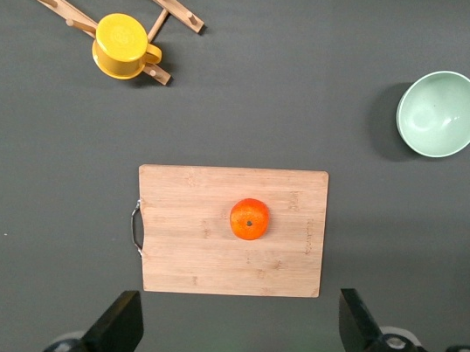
For the orange, the width is 64 mm.
Along the camera's viewing axis, the bamboo cutting board is 621 mm out.
The breadth of the bamboo cutting board is about 325 mm.
